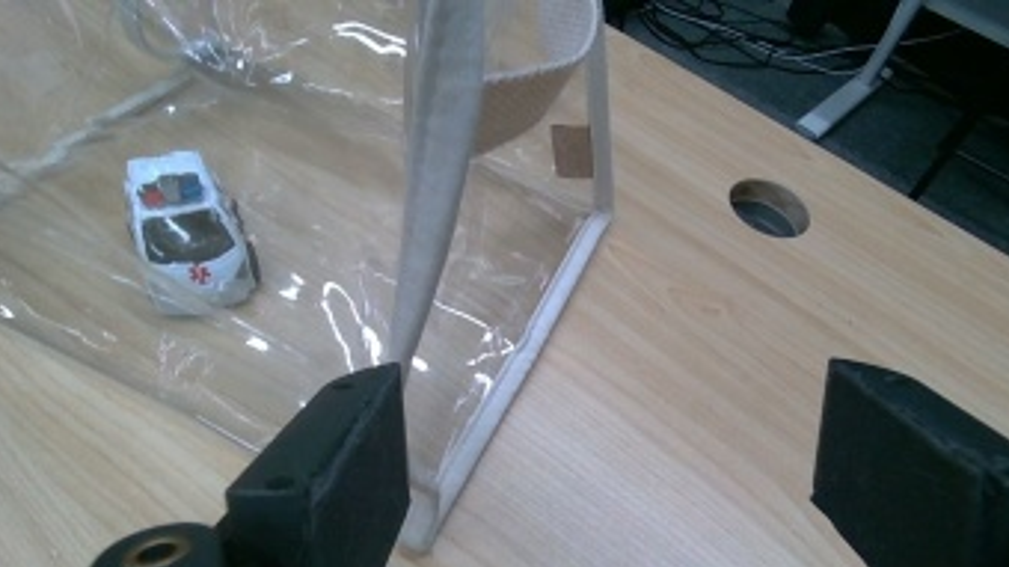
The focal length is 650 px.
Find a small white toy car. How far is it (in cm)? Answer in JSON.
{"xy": [197, 253], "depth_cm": 25.2}
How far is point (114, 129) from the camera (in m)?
0.32
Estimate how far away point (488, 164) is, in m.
0.35
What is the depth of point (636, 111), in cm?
40.7
